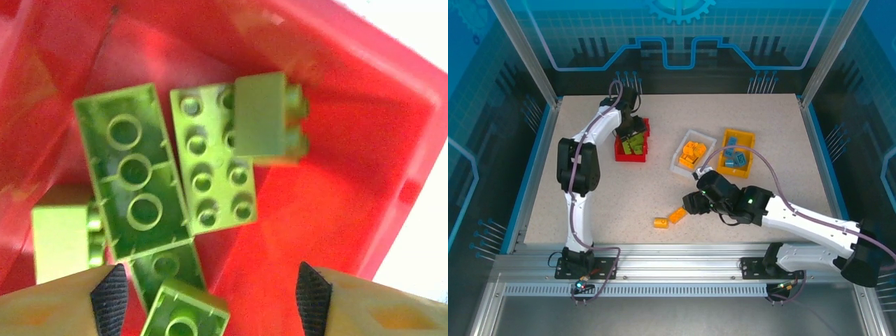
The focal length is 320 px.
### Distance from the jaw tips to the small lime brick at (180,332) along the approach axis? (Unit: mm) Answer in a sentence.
The forward distance from the fingertips along the gripper's pointing direction to the small lime brick at (180,332) is 19 millimetres.

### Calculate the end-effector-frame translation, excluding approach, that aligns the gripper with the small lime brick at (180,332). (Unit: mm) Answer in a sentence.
The in-plane displacement between the gripper axis and the small lime brick at (180,332) amounts to 13 millimetres to the left and 50 millimetres down.

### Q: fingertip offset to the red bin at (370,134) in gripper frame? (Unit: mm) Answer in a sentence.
Using the gripper's own axes, the move from the fingertips to the red bin at (370,134) is 54 millimetres to the right, 33 millimetres up and 36 millimetres forward.

